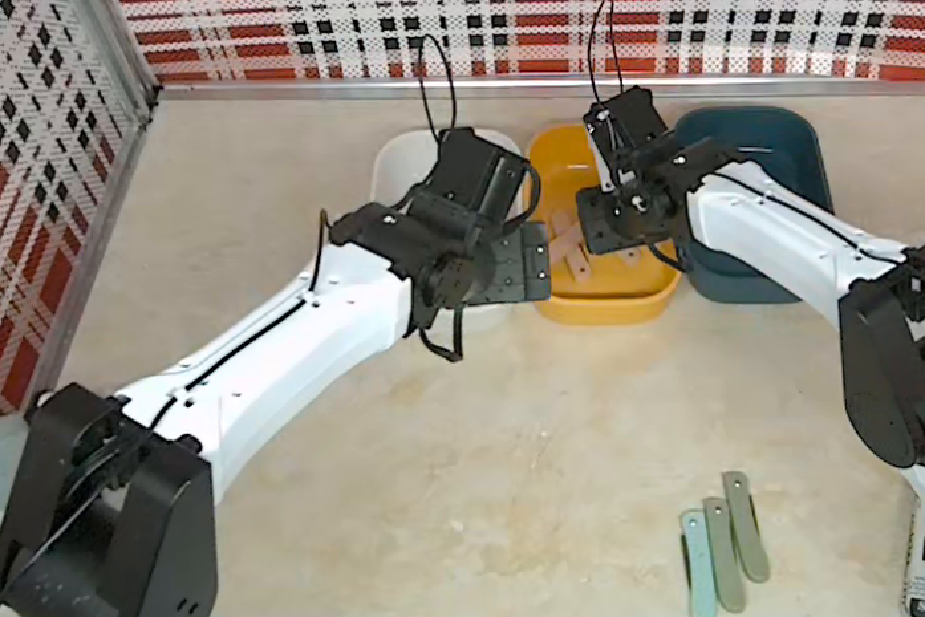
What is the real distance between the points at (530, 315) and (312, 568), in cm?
31.9
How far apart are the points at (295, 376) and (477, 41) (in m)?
0.784
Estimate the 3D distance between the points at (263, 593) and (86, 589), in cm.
42.4
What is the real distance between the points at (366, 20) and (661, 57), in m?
0.383
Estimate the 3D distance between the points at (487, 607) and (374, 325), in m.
0.384
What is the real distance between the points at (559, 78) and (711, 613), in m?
0.699
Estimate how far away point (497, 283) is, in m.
0.798
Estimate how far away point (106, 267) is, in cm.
107.8
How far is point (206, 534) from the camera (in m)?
0.466
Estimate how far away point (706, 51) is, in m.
1.273
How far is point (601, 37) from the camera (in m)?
1.254
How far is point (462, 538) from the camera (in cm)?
87.6
